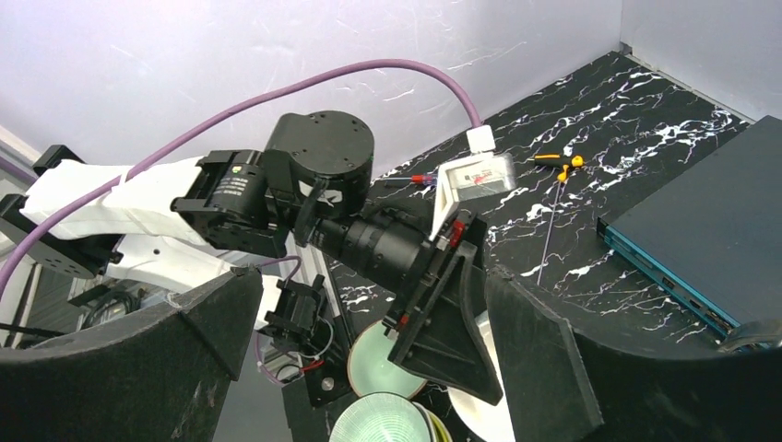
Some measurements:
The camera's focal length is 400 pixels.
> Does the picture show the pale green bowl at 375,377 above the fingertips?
no
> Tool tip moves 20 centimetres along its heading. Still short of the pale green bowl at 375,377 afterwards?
no
